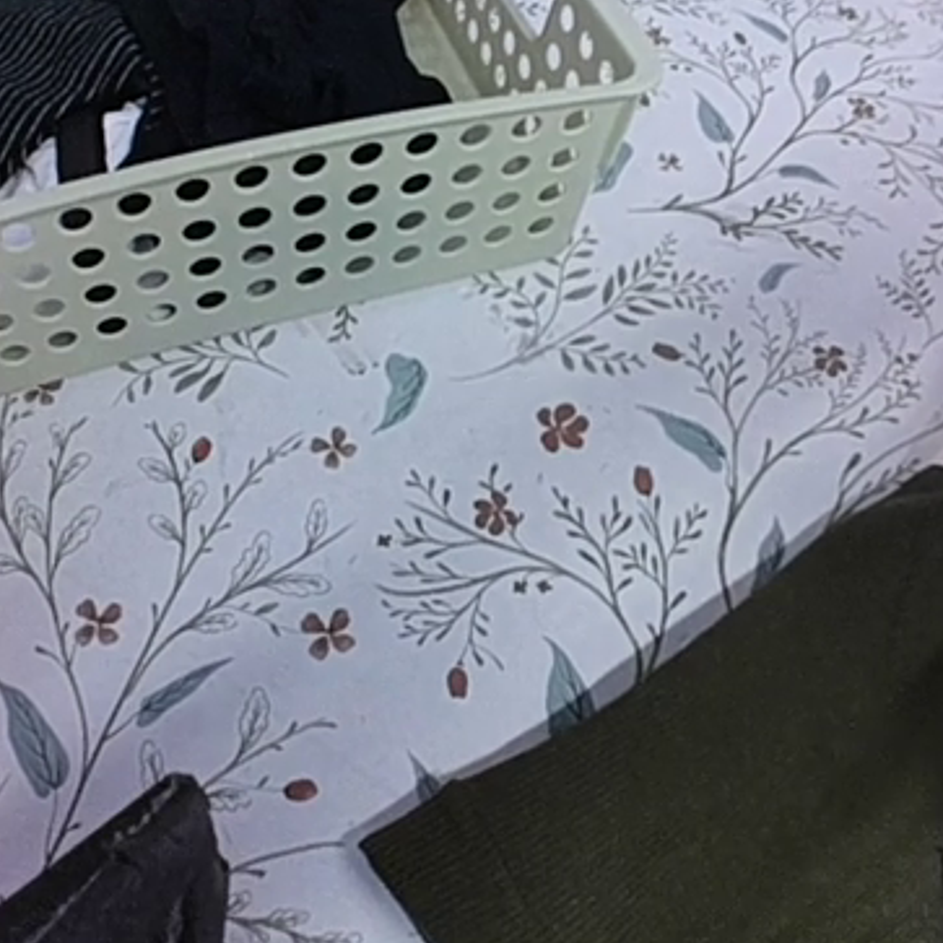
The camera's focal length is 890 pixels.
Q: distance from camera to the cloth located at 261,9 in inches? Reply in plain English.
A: The cloth located at 261,9 appears at a camera distance of 10.6 inches.
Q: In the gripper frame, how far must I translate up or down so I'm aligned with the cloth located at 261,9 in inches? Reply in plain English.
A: Aligning the fingers with the cloth located at 261,9, as seen in the wrist camera, takes a vertical move of 3.4 inches up.
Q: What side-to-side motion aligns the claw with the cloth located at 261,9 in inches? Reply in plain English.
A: The horizontal offset in the image from the tool tip to the cloth located at 261,9 is 4.3 inches to the left.
